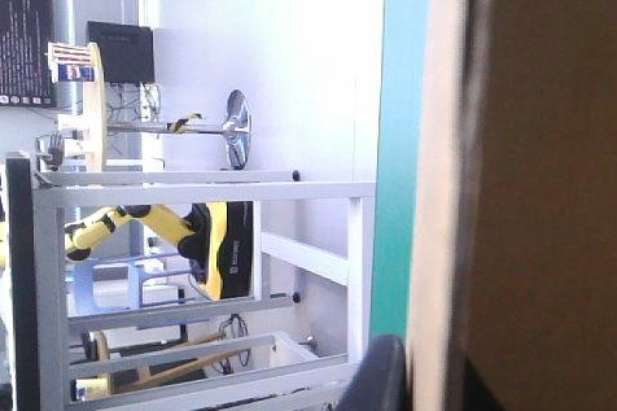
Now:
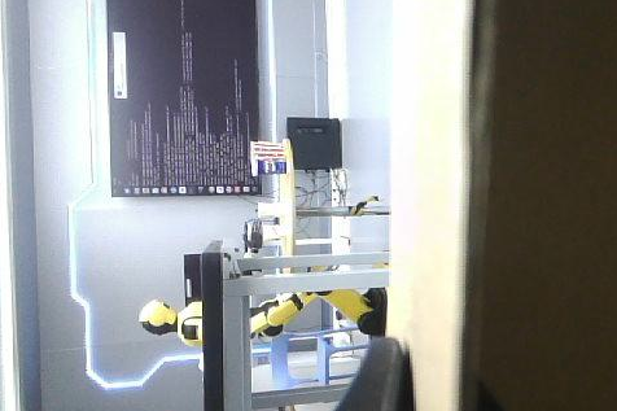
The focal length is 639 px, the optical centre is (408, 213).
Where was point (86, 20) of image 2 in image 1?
out of view
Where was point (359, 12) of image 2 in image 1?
out of view
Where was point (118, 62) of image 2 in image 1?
out of view
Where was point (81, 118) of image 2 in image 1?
out of view
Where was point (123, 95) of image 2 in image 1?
out of view
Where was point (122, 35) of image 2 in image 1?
out of view
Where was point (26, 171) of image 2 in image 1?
out of view
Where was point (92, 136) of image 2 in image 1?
out of view
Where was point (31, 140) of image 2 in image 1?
out of view
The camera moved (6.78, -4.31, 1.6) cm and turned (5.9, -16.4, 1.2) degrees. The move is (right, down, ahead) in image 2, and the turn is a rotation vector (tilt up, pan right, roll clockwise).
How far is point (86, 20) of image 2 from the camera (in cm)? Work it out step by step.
Match in image 1: out of view, so can't triangulate
Depth by eye: about 389.9 cm
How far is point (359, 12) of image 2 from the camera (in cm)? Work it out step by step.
Match in image 1: out of view, so can't triangulate
Depth by eye: about 391.8 cm
